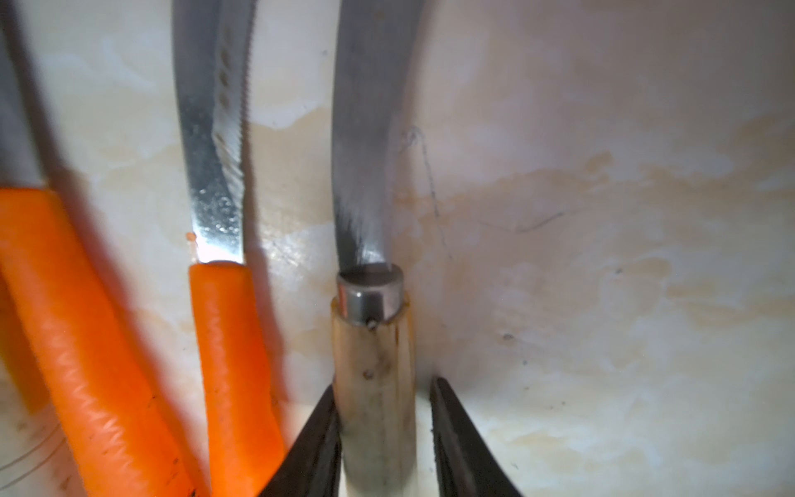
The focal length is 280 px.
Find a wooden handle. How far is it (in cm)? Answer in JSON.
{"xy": [374, 354], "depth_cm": 7.1}
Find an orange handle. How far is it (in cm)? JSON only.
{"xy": [246, 446], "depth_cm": 8.9}
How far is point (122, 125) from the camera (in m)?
0.066
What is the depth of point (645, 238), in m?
0.077
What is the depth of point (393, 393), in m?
0.075
